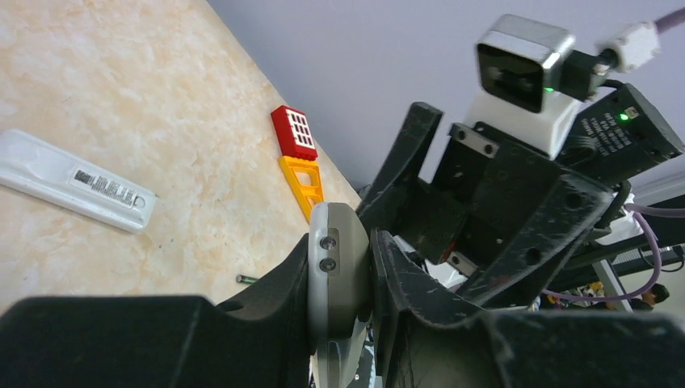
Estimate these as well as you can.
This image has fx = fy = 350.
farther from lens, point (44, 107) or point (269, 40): Point (269, 40)
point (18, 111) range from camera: 0.317 m
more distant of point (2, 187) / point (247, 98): Point (247, 98)
